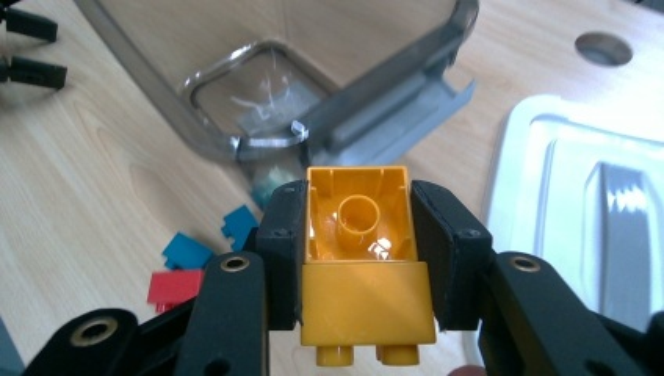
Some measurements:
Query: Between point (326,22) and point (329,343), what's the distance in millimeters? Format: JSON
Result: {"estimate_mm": 303}
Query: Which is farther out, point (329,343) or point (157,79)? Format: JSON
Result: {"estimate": "point (157,79)"}
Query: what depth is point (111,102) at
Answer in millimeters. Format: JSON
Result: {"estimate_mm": 324}
